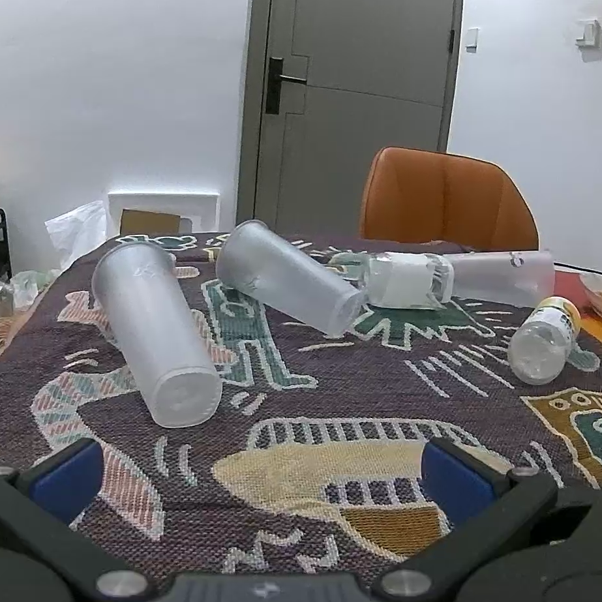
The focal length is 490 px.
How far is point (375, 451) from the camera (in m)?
0.338
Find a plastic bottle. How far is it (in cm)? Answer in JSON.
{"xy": [539, 347], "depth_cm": 40.9}
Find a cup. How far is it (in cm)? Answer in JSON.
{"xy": [137, 289], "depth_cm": 39.6}
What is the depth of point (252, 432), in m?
0.350
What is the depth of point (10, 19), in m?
1.442
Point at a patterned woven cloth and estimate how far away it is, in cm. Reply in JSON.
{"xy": [303, 468], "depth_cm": 31.8}
